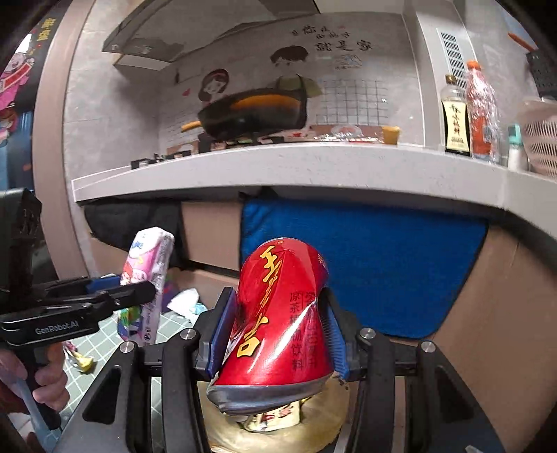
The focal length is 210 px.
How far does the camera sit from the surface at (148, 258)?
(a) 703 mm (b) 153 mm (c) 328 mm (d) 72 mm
(b) 153 mm
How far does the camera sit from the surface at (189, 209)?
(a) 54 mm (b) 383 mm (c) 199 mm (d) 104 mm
(b) 383 mm
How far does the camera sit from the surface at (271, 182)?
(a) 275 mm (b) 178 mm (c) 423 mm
(a) 275 mm
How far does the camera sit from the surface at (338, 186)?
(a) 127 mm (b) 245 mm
(b) 245 mm
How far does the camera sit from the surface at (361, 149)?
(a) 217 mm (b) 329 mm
(a) 217 mm
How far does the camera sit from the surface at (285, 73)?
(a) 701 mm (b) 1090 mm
(a) 701 mm
